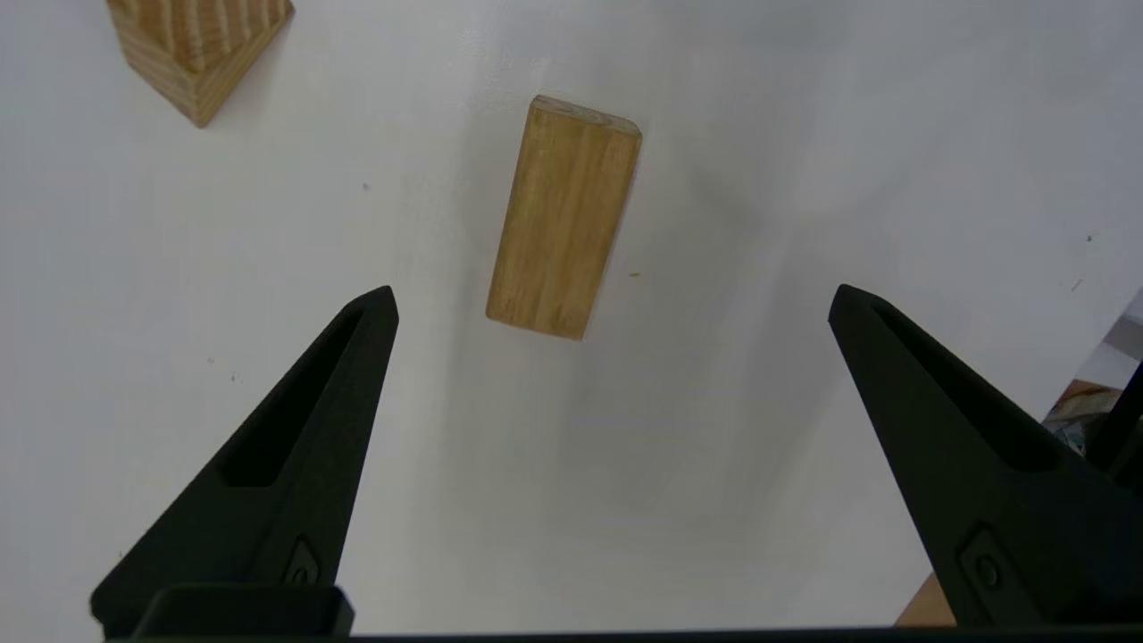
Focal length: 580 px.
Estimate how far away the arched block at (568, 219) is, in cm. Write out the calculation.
Physical size ≈ 3.0 cm
Edges: (507, 206), (617, 231)
Size in pixels = √((617 − 507)² + (231 − 206)²) = 113 px
Distance = focal length × physical size / size in pixels = 580 × 3.0 / 113 = 15.4 cm
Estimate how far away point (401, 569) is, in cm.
25.7
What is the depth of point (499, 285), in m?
0.16
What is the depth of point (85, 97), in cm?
17.1
